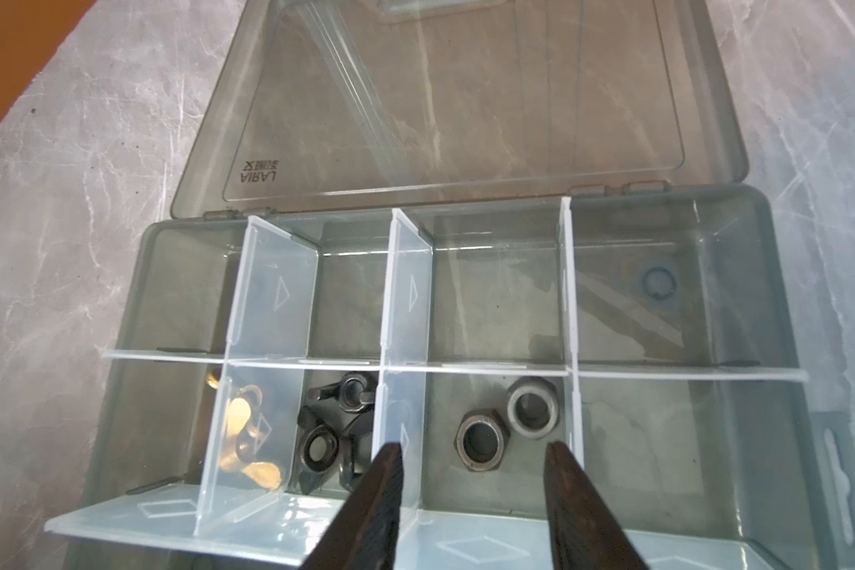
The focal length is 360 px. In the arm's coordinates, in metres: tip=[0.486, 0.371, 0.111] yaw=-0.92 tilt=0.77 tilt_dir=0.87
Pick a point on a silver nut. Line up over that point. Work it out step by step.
Silver nut: pixel (482, 435)
Going straight down, the gripper lands at: (504, 418)
Error right in the image ≈ -0.010 m
Error up in the image ≈ -0.007 m
Image right, in the arm's axes = (cos(yaw), sin(yaw)) = (cos(-0.92), sin(-0.92)) = (0.606, -0.796)
Image up, in the arm's axes = (-sin(yaw), cos(yaw)) = (0.796, 0.606)
Move = error right * image right + error up * image up = -0.010 * (0.606, -0.796) + (-0.007) * (0.796, 0.606) = (-0.012, 0.004) m
Goal = tip + move = (0.486, 0.371) + (-0.012, 0.004) = (0.474, 0.375) m
Distance to move = sqrt((-0.012)^2 + 0.004^2) = 0.013 m
Already lined up (within 0.02 m)? 0.013 < 0.02, so yes
